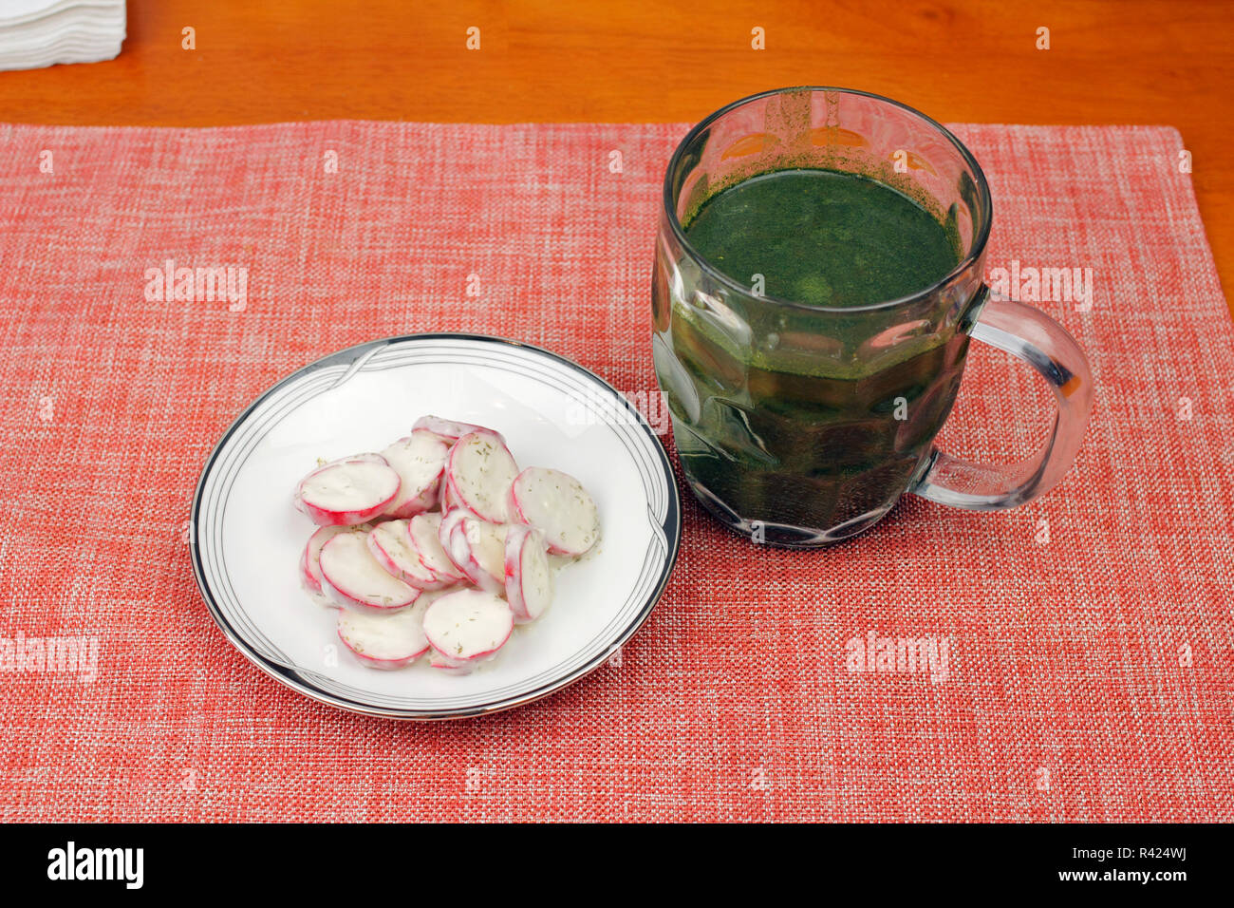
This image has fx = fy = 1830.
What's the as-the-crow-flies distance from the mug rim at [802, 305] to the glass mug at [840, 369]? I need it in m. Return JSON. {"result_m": 0.026}
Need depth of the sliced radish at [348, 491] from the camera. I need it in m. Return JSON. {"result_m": 0.572}
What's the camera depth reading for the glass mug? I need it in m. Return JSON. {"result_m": 0.529}
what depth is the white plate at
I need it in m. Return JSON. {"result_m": 0.612}
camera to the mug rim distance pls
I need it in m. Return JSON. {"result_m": 0.516}
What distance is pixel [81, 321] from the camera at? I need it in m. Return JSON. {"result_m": 0.673}
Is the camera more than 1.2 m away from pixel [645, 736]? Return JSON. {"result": false}
